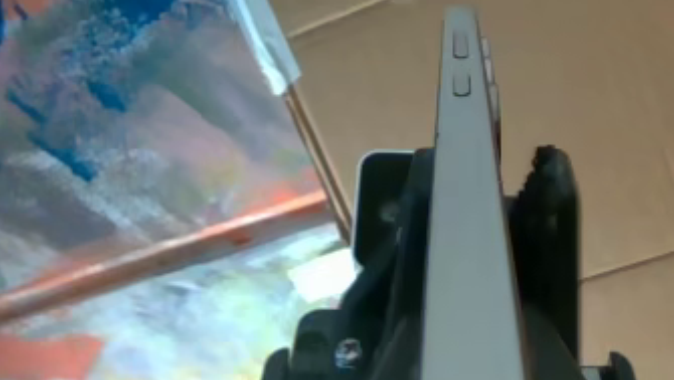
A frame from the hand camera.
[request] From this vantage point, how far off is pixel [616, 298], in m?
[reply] 0.741 meters
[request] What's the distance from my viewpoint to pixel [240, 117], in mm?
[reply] 789 millimeters
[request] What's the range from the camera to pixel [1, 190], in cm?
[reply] 91.8 centimeters
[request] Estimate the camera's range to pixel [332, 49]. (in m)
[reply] 0.730 meters
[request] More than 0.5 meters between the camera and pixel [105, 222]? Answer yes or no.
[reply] yes
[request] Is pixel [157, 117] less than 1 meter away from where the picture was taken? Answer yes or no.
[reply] yes
